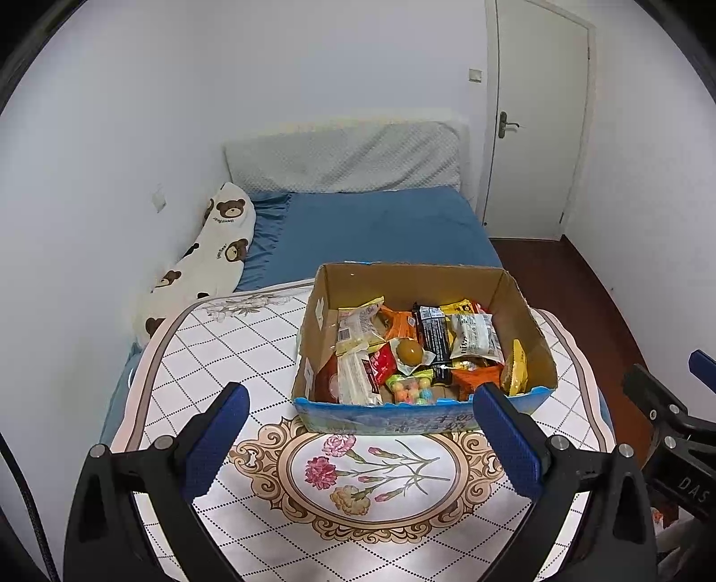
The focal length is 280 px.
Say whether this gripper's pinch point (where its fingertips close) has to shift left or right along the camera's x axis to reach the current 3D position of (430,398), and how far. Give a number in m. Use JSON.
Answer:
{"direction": "right", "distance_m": 0.099}

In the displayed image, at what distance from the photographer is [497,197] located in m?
1.694

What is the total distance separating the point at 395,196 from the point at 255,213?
0.812m

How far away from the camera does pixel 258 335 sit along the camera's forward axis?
1.475ft

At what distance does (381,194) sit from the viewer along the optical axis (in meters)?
1.539

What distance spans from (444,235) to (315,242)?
60.6cm

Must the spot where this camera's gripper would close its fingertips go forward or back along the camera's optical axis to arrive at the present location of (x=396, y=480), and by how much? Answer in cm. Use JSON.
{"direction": "forward", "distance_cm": 16.8}

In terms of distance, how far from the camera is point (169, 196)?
1.005 meters

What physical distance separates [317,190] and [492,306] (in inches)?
55.97

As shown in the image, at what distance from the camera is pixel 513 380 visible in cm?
31.7

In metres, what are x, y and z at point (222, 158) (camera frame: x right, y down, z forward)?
(-0.867, -0.914, 1.412)

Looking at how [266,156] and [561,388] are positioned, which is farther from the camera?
[266,156]

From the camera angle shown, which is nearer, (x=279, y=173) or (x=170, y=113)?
(x=170, y=113)

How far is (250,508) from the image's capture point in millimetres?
265

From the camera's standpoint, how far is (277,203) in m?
1.529

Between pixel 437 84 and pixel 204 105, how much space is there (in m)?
1.360

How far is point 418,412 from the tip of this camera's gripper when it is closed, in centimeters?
18.4

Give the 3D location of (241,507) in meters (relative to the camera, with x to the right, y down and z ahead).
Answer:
(-0.155, 0.270, 0.262)

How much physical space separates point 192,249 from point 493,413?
139.3 centimetres

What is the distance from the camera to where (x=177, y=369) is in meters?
0.386

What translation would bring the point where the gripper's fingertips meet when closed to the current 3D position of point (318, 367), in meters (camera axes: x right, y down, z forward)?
(-0.062, 0.065, 0.281)

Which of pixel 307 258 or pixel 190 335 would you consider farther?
pixel 307 258

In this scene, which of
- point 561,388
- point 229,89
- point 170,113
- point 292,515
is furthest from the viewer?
point 229,89

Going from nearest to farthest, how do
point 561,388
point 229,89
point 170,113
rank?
point 561,388
point 170,113
point 229,89

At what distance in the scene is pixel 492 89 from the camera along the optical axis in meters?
1.133

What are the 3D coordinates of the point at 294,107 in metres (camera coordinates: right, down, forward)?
(-0.383, -1.152, 1.292)

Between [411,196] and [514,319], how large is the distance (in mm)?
1274
